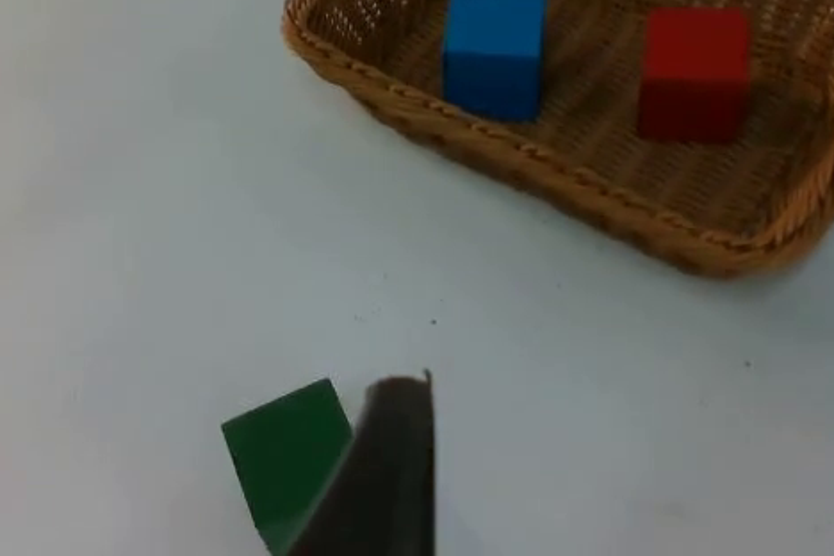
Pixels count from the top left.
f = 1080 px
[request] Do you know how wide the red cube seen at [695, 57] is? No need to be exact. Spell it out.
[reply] Five centimetres
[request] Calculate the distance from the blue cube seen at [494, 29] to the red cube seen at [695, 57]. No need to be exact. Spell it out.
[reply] Ten centimetres
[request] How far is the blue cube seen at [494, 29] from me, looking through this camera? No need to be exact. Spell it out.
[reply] Fifty-six centimetres
